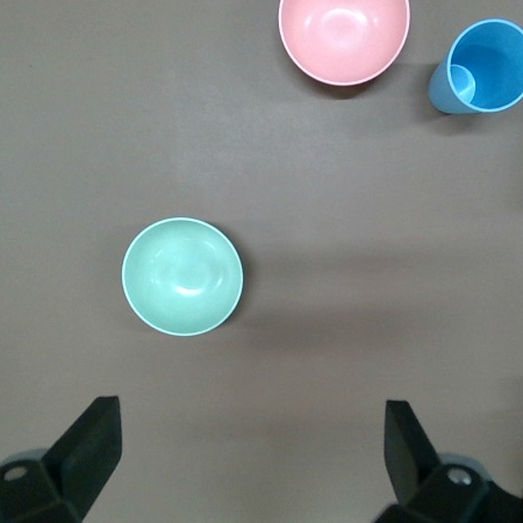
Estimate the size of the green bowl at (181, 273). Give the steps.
Physical size ≈ 13.5 cm
Opposite edges: (122, 276), (242, 276)
Size in pixels = 242 - 122 = 120 px
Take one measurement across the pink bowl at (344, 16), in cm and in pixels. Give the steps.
Physical size ≈ 13.5 cm
Opposite edges: (279, 25), (408, 25)
Size in pixels = 408 - 279 = 129 px
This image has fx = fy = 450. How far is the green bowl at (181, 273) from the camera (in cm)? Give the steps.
Distance from the camera = focal length · physical size / size in pixels = 450 · 13.5 / 120 = 50.6 cm
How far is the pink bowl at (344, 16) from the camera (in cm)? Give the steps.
Distance from the camera = focal length · physical size / size in pixels = 450 · 13.5 / 129 = 47.1 cm
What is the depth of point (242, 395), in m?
0.580
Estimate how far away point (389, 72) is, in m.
0.521
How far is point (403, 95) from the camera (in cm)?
52.4
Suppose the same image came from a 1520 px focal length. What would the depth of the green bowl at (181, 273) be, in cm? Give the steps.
Distance from the camera = focal length · physical size / size in pixels = 1520 · 13.5 / 120 = 171.0 cm
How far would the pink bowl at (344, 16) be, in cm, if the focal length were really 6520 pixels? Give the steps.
Distance from the camera = focal length · physical size / size in pixels = 6520 · 13.5 / 129 = 682.3 cm
